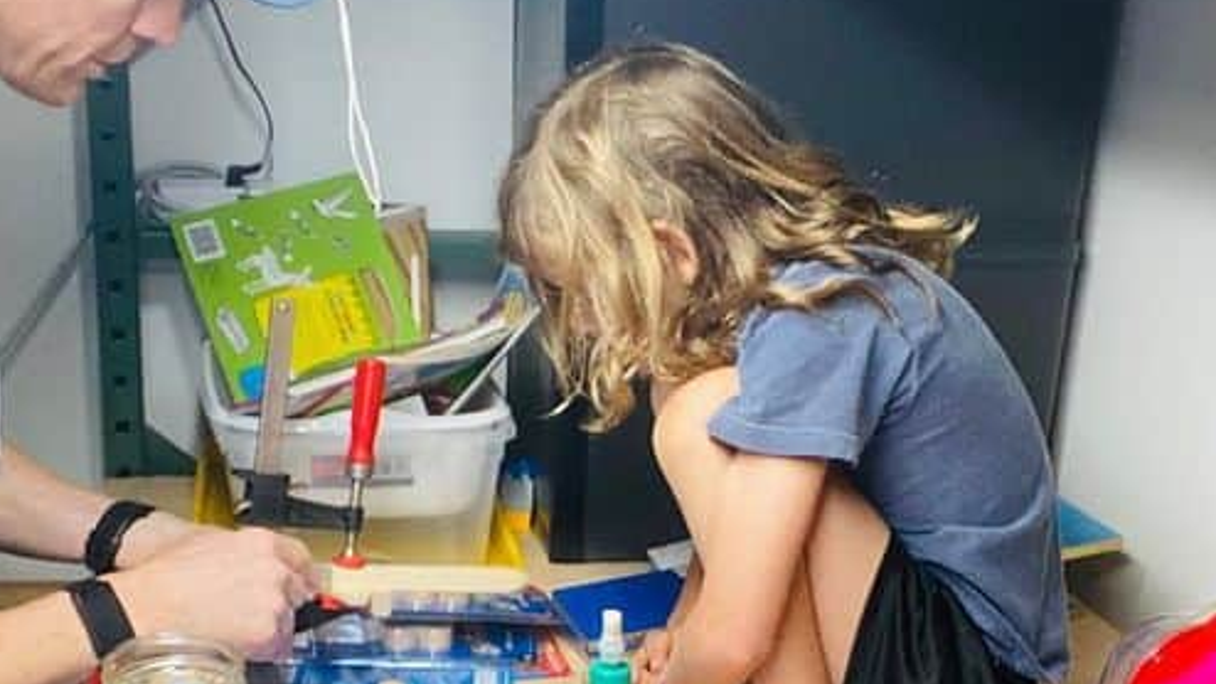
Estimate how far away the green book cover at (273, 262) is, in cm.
177.7
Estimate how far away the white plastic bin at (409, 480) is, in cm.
159.6
